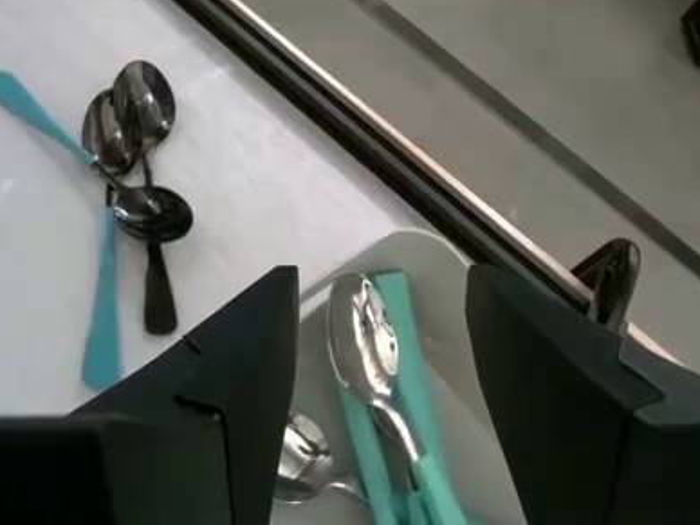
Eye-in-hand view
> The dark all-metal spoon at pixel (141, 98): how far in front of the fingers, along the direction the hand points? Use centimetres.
25.6 cm
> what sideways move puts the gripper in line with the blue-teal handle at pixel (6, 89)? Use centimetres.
21.8 cm left
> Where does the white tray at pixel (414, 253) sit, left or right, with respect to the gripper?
right
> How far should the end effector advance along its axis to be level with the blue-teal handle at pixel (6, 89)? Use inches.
10.2 in
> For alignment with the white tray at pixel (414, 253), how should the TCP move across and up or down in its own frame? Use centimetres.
2.1 cm right, 6.5 cm down
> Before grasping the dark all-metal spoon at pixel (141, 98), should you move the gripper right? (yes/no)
no
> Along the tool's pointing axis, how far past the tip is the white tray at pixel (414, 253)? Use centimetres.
15.3 cm
